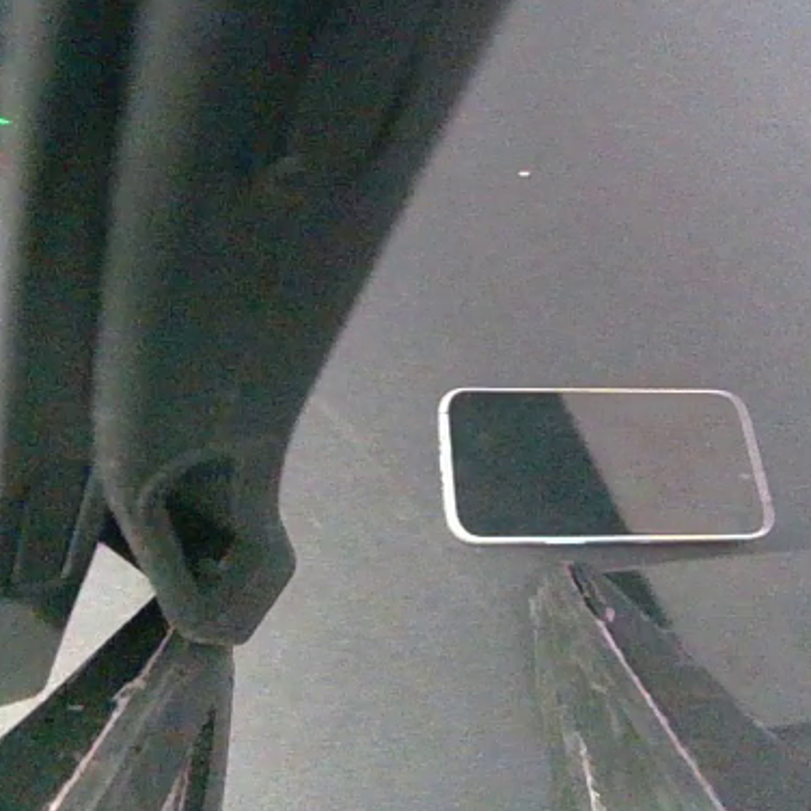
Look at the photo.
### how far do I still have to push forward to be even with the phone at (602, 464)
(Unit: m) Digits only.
0.244

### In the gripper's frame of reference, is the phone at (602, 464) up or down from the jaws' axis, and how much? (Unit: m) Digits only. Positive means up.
-0.157

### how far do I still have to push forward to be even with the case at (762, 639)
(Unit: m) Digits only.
0.190

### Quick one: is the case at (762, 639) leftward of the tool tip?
No.

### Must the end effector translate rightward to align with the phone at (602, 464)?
Yes.

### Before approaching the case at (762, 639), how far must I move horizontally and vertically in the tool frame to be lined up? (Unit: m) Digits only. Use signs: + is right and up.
[0.162, -0.207]

